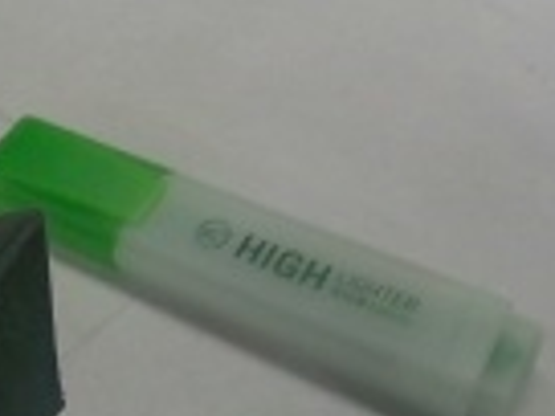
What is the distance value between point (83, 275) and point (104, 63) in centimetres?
6.7

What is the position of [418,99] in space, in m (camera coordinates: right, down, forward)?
(0.034, -0.026, 0.216)

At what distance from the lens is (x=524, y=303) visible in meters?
0.179

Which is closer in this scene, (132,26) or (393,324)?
(393,324)

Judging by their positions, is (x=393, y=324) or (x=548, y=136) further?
(x=548, y=136)

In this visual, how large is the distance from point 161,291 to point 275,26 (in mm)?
87

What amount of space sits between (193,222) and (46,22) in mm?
96

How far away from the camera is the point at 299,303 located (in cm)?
16.6

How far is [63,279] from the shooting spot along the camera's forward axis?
188 mm

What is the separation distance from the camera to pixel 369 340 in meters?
0.161

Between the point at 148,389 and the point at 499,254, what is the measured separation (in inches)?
3.06

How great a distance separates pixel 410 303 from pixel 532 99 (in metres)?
0.078

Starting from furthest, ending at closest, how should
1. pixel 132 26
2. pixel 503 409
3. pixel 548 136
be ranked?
pixel 132 26 → pixel 548 136 → pixel 503 409

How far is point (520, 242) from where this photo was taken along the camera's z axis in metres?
0.189

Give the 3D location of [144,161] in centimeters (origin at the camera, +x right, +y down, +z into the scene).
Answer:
(-2.8, -1.0, 18.9)

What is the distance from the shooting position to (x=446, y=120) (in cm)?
21.2

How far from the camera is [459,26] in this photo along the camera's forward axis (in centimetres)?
23.2

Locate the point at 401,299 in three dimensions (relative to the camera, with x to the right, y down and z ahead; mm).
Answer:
(23, 17, 163)

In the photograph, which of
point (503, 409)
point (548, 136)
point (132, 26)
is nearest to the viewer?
point (503, 409)

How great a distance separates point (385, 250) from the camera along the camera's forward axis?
0.189 m

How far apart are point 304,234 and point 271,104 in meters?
0.054

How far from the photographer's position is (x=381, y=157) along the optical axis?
0.674 feet
